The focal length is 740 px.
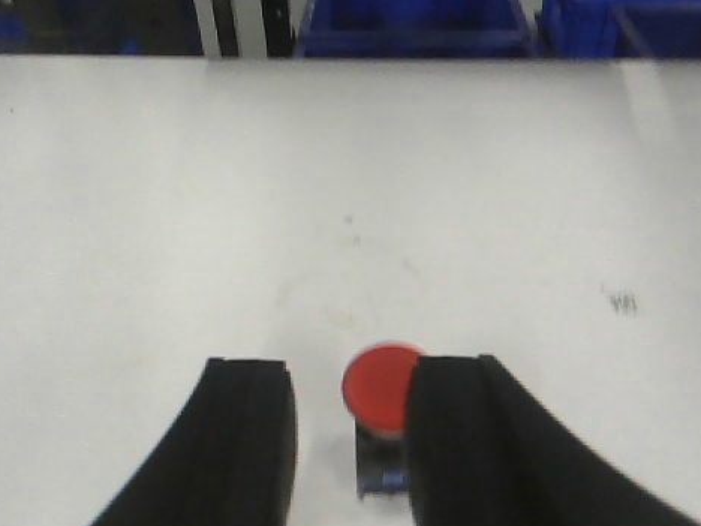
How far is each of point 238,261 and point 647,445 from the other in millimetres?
223

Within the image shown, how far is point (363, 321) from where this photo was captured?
1.271 feet

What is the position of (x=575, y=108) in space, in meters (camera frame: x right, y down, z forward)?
(0.151, -0.104, 0.494)

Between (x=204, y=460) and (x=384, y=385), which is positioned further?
(x=384, y=385)

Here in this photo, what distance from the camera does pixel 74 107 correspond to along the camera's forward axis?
509 millimetres

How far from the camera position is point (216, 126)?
48.9cm

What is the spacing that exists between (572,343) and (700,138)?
0.19 meters

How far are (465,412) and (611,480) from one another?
2.1cm

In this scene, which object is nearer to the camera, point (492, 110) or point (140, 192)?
point (140, 192)

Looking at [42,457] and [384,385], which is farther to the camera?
[42,457]

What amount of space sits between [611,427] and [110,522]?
0.31 meters

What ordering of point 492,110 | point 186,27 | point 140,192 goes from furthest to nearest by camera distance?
point 186,27
point 492,110
point 140,192

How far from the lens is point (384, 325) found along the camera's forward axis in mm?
386

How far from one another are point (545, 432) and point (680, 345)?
0.32 meters

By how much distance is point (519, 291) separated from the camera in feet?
1.30

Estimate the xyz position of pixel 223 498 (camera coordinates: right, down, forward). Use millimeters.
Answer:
(-14, 26, 84)

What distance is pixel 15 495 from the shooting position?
33.0 cm

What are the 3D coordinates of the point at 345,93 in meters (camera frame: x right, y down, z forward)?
(-0.004, -0.118, 0.511)

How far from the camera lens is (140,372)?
0.37m

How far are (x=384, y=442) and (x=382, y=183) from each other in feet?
0.66

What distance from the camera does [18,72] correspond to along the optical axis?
1.769 ft

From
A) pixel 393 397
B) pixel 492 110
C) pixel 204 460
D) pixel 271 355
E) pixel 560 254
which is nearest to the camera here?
pixel 204 460

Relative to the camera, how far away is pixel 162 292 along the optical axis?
398 millimetres
